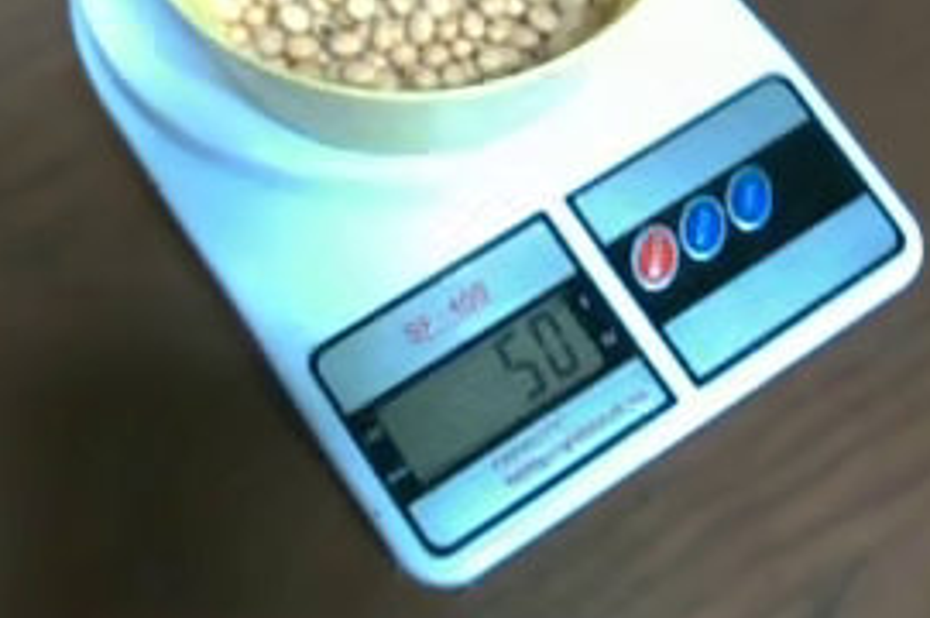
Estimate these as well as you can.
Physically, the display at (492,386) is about 5 cm in length.
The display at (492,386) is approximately 2 cm in width.
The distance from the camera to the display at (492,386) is 26 cm.
